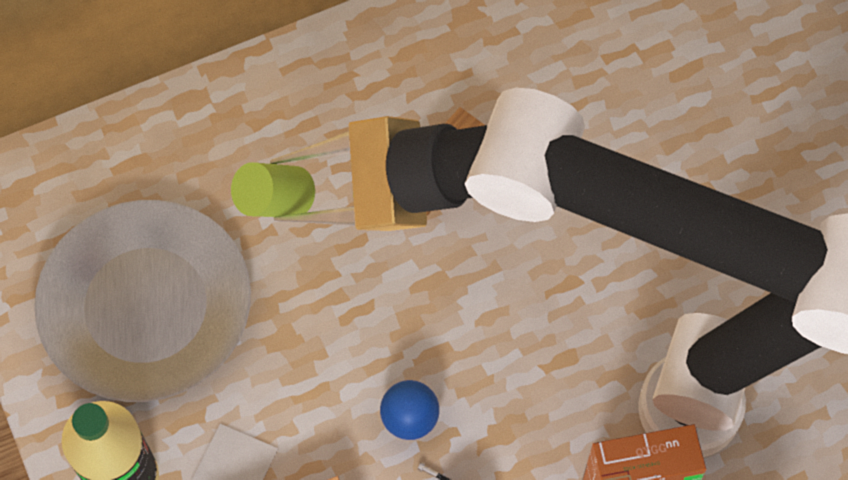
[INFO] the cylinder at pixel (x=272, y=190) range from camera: 1.58 m.
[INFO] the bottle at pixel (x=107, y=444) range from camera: 1.58 m.
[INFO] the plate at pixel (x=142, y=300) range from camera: 1.79 m.
